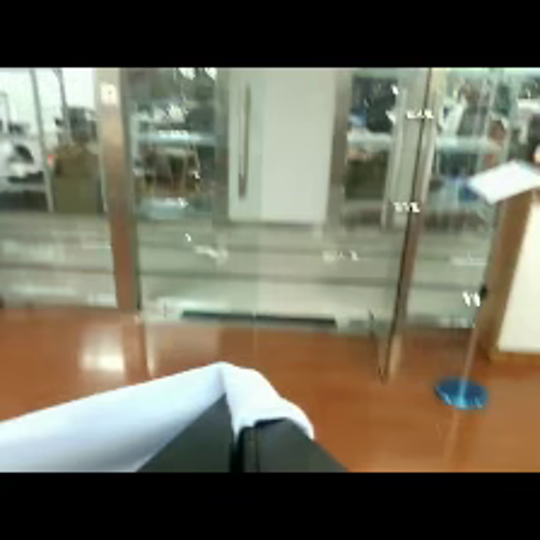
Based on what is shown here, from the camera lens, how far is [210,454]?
0.141 meters

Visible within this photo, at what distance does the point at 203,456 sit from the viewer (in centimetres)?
13.8

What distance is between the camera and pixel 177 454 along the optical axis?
140 mm

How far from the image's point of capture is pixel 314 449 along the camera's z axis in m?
0.144

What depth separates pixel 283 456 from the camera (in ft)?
0.458
